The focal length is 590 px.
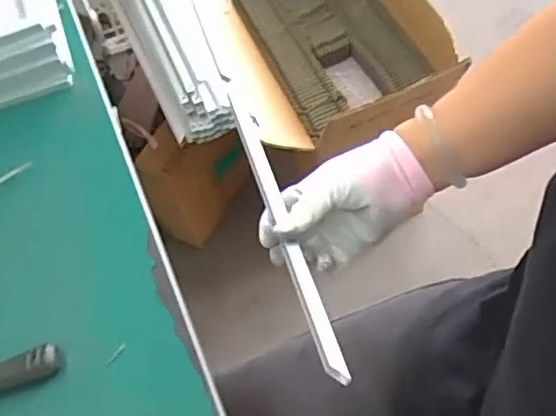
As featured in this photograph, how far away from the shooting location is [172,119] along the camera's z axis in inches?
29.27

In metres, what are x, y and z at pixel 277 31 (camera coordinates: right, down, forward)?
(-0.001, -0.314, 1.051)

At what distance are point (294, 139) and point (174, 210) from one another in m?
0.38

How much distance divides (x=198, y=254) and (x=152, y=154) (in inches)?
8.95

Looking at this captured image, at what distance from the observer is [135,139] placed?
3.848ft

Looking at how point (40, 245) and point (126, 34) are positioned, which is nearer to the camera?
point (40, 245)

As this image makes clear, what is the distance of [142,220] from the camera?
0.47 m

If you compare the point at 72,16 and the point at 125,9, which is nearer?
the point at 72,16

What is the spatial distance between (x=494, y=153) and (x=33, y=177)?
0.38 meters

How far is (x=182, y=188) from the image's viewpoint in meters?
1.17

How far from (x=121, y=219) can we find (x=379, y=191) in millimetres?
208

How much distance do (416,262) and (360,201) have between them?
0.75 metres

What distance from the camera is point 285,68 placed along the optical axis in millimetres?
1009

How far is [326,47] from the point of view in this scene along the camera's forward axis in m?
1.05

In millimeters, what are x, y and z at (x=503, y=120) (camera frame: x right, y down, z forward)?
(176, -68, 462)

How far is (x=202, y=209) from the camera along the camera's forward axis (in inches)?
47.40

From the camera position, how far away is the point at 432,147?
47.3 cm

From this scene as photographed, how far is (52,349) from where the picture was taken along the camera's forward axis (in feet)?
1.36

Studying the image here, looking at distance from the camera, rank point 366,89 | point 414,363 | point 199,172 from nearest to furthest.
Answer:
point 414,363 → point 366,89 → point 199,172

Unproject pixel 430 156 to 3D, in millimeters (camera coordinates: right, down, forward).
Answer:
(123, -42, 478)

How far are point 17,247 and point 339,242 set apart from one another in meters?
0.26

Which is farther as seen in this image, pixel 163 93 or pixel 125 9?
pixel 125 9

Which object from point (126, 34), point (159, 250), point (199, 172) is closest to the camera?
point (159, 250)
